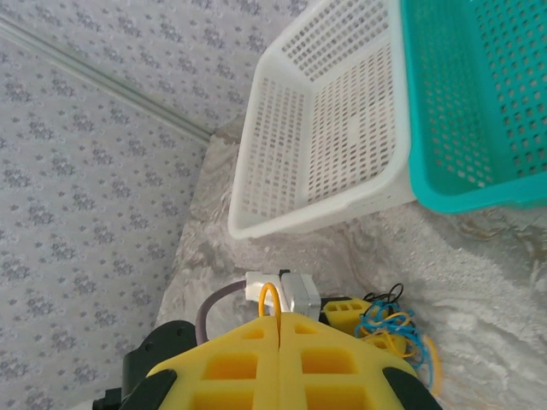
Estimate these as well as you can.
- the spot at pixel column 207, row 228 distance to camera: 0.728 m
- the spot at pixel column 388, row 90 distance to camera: 0.444 m
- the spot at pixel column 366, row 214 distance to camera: 0.409 m
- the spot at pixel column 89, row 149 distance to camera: 0.769 m
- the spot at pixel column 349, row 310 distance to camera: 0.319 m
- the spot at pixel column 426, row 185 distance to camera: 0.241 m
